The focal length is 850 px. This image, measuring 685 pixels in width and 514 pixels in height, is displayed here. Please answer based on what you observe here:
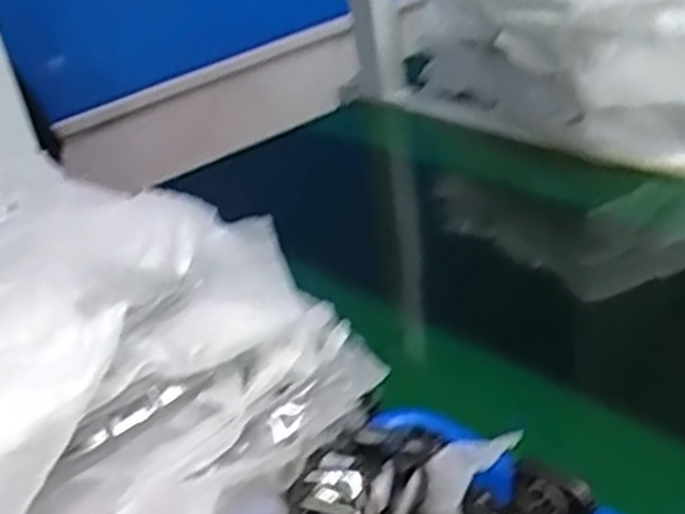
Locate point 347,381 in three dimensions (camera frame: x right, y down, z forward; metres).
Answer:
(0.003, 0.066, 0.454)

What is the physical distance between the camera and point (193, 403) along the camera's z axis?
41.2 cm

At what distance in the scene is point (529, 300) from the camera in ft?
3.170

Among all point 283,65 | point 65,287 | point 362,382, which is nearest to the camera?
point 65,287

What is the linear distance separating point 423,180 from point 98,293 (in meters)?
0.631

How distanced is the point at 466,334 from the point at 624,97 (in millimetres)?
411

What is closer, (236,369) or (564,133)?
(236,369)

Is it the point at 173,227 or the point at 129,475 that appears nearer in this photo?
the point at 129,475

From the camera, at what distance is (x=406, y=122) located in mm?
974

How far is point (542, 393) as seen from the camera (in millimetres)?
1030

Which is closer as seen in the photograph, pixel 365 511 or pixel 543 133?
pixel 365 511

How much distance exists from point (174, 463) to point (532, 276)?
24.68 inches

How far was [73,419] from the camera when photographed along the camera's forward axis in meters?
0.369

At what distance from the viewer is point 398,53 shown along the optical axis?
1007 mm

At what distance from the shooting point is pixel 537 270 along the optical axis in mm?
939

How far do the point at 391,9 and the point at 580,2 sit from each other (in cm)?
30.9

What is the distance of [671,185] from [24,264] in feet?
1.921

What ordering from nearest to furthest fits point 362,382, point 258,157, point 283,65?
point 362,382
point 258,157
point 283,65

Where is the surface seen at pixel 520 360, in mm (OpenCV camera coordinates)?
(217, 127, 1030)

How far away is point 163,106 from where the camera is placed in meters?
1.498

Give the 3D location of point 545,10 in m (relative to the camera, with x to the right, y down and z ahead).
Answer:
(0.175, -0.212, 0.727)

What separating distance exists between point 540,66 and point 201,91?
89.3 cm

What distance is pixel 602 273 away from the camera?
825mm
